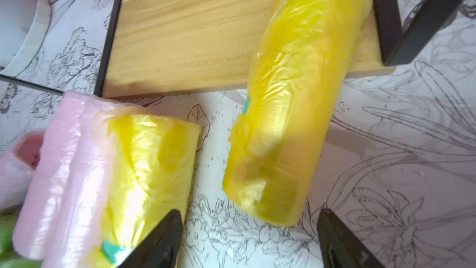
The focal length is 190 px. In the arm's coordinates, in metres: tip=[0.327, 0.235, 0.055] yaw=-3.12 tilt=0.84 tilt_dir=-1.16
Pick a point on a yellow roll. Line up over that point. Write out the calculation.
Yellow roll: at (300, 85)
Spot straight below the gripper: (257, 217)
Gap right in the picture ≈ 0.029 m
Gap up in the picture ≈ 0.060 m
Picture right, in the arm's axes = (cos(yaw), sin(yaw)) = (cos(-3.12), sin(-3.12)) = (-1.000, -0.022)
Picture up, in the arm's axes = (-sin(yaw), cos(yaw)) = (0.022, -1.000)
Move = gap right * picture right + gap up * picture up = 0.029 * (-1.000, -0.022) + 0.060 * (0.022, -1.000) = (-0.028, -0.061) m
Target = tip + move = (0.327, 0.235) + (-0.028, -0.061) = (0.299, 0.174) m
Length of the move = sqrt((-0.028)^2 + (-0.061)^2) = 0.067 m
Lined up before the move (within 0.02 m)? 0.067 >= 0.02, so no
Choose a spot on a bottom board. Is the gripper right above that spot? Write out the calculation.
Bottom board: at (187, 32)
Spot straight below the gripper: (257, 217)
Gap right in the picture ≈ -0.079 m
Gap up in the picture ≈ 0.145 m
Picture right, in the arm's axes = (cos(yaw), sin(yaw)) = (cos(-3.12), sin(-3.12)) = (-1.000, -0.022)
Picture up, in the arm's axes = (-sin(yaw), cos(yaw)) = (0.022, -1.000)
Move = gap right * picture right + gap up * picture up = -0.079 * (-1.000, -0.022) + 0.145 * (0.022, -1.000) = (0.082, -0.143) m
Target = tip + move = (0.327, 0.235) + (0.082, -0.143) = (0.409, 0.092) m
Length of the move = sqrt(0.082^2 + (-0.143)^2) = 0.165 m
Lined up (within 0.02 m)? 0.165 >= 0.02, so no
